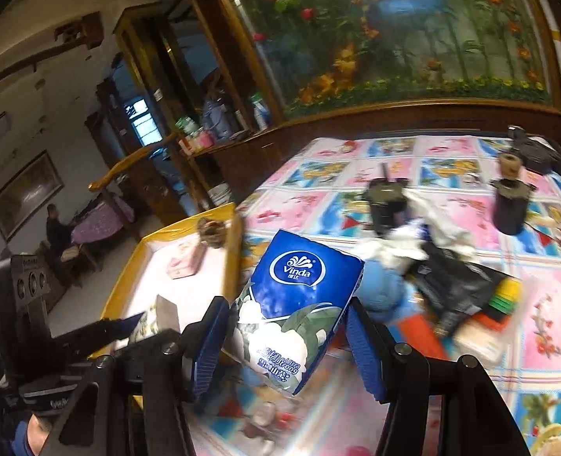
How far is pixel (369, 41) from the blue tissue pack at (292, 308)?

approximately 142 cm

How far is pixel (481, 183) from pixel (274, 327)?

approximately 42 cm

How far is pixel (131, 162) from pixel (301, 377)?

approximately 101 cm

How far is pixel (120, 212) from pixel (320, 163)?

approximately 78 cm

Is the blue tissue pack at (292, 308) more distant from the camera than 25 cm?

nope

